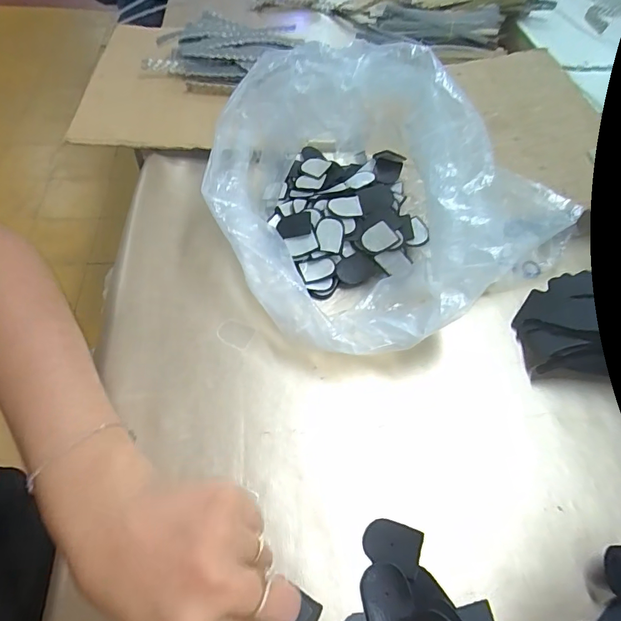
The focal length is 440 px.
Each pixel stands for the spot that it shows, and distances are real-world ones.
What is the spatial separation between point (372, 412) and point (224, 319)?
141 millimetres

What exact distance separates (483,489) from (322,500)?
4.31 inches

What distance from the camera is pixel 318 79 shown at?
0.366m

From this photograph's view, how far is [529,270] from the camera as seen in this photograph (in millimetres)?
411

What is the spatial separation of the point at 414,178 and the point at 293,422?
0.287 metres

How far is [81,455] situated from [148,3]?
2.559ft

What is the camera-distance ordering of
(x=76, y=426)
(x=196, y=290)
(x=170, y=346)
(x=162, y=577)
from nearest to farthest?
(x=162, y=577), (x=76, y=426), (x=170, y=346), (x=196, y=290)

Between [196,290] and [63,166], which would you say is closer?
[196,290]

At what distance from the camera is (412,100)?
0.335 m

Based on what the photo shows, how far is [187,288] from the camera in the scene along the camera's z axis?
1.245 ft

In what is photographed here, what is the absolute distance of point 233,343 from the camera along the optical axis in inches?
13.71

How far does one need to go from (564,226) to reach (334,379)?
26.0cm

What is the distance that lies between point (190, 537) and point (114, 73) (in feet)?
1.799

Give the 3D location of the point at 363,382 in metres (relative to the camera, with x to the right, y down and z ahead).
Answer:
(0.041, 0.056, 0.340)

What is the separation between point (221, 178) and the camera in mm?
387

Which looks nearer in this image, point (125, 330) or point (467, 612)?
point (467, 612)

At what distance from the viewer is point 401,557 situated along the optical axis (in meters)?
0.264

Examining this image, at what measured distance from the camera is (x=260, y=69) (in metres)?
0.366

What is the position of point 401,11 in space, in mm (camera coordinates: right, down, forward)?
(140, -456, 667)

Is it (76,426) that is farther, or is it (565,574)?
(565,574)

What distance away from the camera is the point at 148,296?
1.226ft

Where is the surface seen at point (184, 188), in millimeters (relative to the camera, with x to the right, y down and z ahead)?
(-133, -129, 461)

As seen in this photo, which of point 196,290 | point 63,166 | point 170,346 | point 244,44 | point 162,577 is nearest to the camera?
point 162,577
